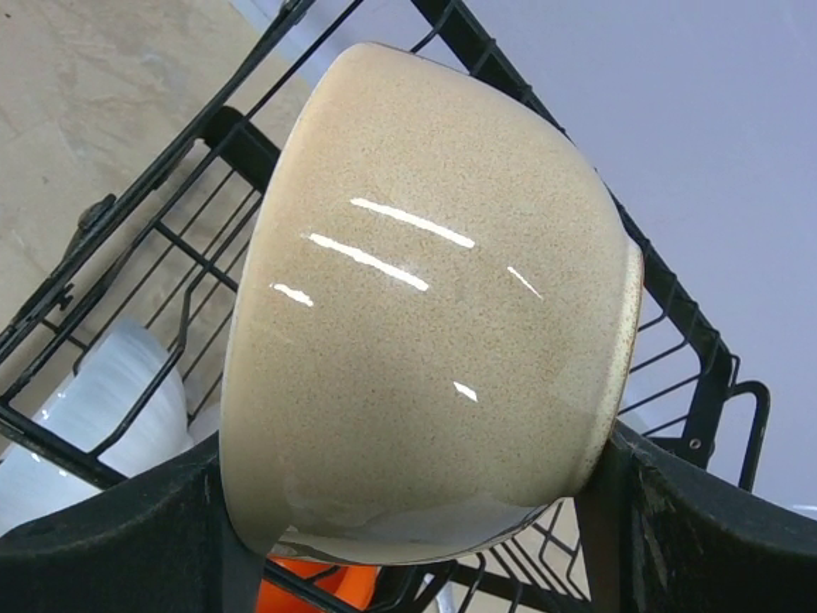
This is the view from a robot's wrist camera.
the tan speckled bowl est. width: 62 millimeters
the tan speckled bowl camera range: 92 millimeters
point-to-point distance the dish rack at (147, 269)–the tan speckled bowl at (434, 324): 349 millimeters
